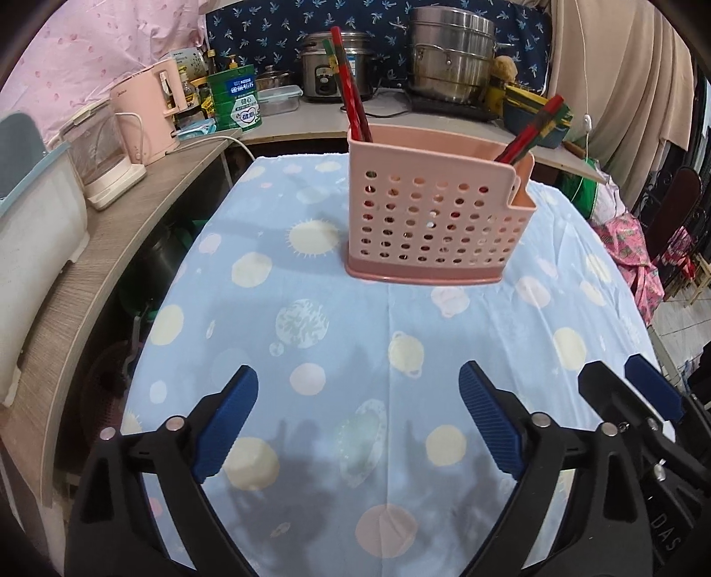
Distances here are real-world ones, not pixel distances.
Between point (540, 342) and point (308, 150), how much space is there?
0.609 meters

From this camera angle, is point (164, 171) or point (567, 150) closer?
point (164, 171)

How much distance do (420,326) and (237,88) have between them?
2.220ft

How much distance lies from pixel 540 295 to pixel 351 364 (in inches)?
9.21

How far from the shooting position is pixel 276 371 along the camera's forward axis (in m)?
0.224

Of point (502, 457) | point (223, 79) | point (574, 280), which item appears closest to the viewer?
point (502, 457)

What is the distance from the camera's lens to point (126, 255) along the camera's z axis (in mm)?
268

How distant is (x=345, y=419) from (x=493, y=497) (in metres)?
0.144

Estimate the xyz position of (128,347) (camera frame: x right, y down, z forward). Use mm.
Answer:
(-506, 133, 440)

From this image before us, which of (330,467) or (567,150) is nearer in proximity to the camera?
(330,467)

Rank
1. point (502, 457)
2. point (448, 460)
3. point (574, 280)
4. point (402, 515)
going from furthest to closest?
1. point (574, 280)
2. point (448, 460)
3. point (402, 515)
4. point (502, 457)

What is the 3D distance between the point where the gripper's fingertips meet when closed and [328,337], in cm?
11.9

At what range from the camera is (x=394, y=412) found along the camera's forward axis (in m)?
0.204

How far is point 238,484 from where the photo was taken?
15.9 cm

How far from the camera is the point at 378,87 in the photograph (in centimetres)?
94.5

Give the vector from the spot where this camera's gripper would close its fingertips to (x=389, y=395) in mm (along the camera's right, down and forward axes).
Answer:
(28, 54, 82)

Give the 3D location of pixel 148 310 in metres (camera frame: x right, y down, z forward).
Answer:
(-0.438, 0.048, 0.453)

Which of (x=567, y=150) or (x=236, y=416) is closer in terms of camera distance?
(x=236, y=416)

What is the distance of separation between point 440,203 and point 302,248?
0.549 feet

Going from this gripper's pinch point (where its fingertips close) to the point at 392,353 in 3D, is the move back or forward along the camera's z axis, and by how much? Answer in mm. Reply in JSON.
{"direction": "forward", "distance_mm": 106}

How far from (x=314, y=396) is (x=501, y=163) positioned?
24.3cm

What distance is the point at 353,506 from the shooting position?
0.155m

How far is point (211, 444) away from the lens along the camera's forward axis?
0.065 metres

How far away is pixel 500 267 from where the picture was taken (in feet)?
0.921

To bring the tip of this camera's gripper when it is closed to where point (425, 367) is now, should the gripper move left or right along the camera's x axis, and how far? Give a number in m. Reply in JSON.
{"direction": "right", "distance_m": 0.061}

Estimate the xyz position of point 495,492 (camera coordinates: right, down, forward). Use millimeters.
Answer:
(112, 166, 153)

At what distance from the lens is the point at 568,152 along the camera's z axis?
2.076 feet
